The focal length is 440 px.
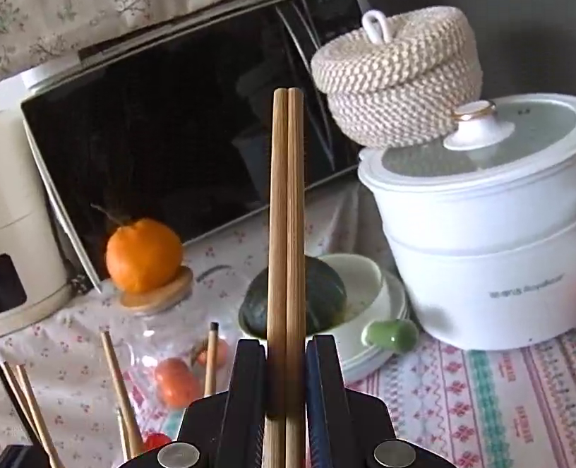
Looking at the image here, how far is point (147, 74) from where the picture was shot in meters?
0.584

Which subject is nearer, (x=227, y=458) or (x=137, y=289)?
(x=227, y=458)

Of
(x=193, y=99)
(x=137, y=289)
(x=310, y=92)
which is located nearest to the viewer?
(x=137, y=289)

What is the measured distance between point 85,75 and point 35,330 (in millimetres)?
354

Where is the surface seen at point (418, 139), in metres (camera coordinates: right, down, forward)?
(0.129, -0.092, 0.492)

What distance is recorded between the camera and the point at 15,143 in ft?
2.142

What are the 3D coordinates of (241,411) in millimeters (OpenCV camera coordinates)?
(-8, 31, 86)

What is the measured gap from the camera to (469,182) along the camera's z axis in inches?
14.63

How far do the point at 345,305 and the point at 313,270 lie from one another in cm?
4.7

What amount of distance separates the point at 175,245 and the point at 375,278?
0.688ft

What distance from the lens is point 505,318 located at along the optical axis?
16.45 inches

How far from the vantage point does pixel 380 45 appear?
19.42 inches

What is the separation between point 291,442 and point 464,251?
1.097 ft

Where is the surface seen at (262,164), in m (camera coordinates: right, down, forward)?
(-0.033, -0.091, 0.675)

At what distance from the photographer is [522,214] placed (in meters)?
0.373

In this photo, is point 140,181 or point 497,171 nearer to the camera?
point 497,171

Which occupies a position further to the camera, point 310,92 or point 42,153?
point 310,92

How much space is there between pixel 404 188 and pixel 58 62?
1.363 ft

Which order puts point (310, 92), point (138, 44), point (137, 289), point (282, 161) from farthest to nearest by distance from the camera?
point (310, 92)
point (138, 44)
point (137, 289)
point (282, 161)

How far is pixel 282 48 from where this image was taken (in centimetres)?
63.9

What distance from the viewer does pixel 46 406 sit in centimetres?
67.2

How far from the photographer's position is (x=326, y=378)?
3.85 inches

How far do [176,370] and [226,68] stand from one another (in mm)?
367
